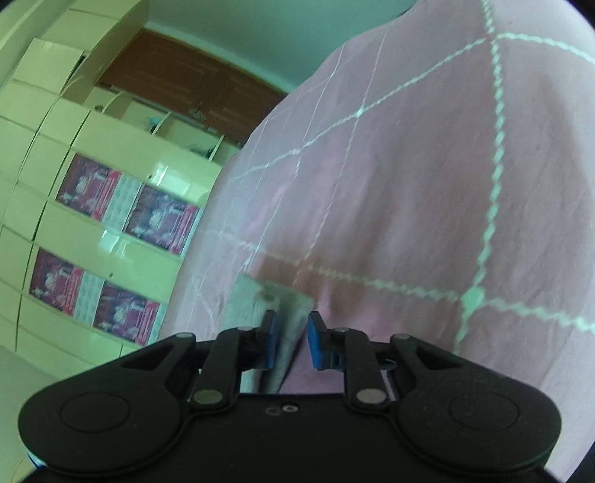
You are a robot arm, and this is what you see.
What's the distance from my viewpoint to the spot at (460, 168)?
0.4ft, roughly.
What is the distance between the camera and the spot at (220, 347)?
About 0.3ft from the camera.
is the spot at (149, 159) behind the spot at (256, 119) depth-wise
No
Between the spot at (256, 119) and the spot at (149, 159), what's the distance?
Around 3.7ft.
